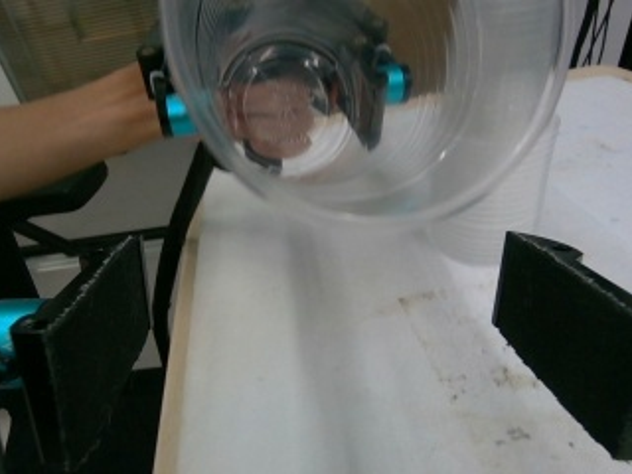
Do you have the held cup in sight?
yes
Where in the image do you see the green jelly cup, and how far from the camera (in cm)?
I can't spot any green jelly cup.
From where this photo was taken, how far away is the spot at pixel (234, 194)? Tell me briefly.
42.1 cm, roughly.
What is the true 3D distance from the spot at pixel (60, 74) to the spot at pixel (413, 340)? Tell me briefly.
Around 221.1 cm.
